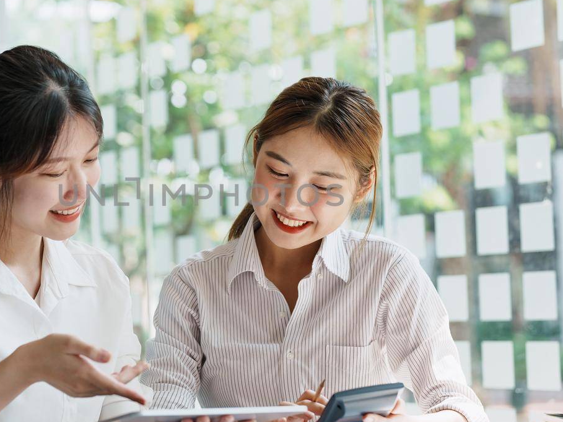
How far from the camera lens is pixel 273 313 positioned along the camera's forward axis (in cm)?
198

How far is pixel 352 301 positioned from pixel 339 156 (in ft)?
0.95

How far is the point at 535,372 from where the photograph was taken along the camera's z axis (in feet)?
7.83

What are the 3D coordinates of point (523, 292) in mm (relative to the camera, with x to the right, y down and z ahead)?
(581, 196, 2421)

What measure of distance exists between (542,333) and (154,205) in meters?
1.79

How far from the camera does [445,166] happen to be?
263cm

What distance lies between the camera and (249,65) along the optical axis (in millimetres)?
3316

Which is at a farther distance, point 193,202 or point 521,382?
point 193,202

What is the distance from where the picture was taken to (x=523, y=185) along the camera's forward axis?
242cm

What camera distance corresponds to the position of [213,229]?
354 centimetres

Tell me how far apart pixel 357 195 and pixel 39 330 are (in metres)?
0.73

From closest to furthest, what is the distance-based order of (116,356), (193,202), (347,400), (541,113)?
(347,400) < (116,356) < (541,113) < (193,202)

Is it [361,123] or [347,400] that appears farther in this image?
[361,123]

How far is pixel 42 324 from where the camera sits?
172cm

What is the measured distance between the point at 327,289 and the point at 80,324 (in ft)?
1.65

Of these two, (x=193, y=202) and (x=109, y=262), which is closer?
(x=109, y=262)

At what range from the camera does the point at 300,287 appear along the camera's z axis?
1.95 metres

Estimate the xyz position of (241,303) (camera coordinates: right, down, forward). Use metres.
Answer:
(-0.08, 0.19, 1.99)

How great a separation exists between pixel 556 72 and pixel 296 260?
0.80 meters

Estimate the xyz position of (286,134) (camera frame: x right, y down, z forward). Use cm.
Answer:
(1, -15, 198)

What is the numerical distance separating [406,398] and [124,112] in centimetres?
166

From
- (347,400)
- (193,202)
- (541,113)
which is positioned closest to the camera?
(347,400)

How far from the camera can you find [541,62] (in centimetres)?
239
